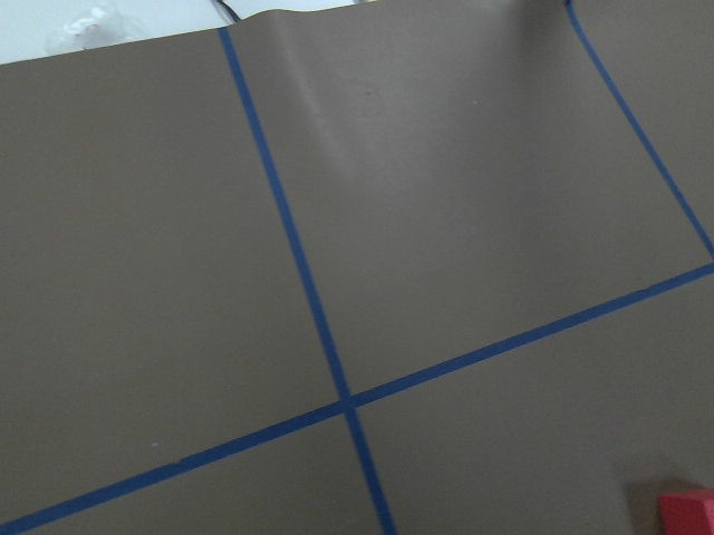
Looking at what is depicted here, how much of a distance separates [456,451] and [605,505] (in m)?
0.130

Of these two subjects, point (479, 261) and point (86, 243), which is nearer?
point (86, 243)

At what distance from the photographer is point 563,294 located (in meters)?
0.482

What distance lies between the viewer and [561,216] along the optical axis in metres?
0.512

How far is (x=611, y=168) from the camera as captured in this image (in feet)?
1.778

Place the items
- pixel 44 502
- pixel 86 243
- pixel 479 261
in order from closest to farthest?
pixel 44 502 < pixel 86 243 < pixel 479 261

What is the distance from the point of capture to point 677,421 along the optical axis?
45.6 centimetres

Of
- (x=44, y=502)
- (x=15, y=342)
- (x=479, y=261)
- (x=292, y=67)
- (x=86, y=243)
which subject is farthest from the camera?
(x=292, y=67)

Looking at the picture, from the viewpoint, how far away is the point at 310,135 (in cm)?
50.1

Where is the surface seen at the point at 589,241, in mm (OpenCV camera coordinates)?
(227, -28, 507)

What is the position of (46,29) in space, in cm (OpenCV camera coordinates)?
(-31.0, -24.0, 51.3)

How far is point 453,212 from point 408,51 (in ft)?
0.631

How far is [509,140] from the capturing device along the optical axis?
534mm

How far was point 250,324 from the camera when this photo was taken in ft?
1.406

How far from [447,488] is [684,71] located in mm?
552

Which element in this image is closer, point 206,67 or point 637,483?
point 637,483

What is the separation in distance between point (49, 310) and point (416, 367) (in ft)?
0.981

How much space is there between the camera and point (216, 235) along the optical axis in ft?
1.481

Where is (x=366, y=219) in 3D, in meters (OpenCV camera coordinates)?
(0.009, -0.047, 0.479)

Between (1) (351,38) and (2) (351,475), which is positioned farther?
(1) (351,38)

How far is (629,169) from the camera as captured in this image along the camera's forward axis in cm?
54.5

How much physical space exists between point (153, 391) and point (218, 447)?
66 millimetres

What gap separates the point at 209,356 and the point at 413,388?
0.553 ft
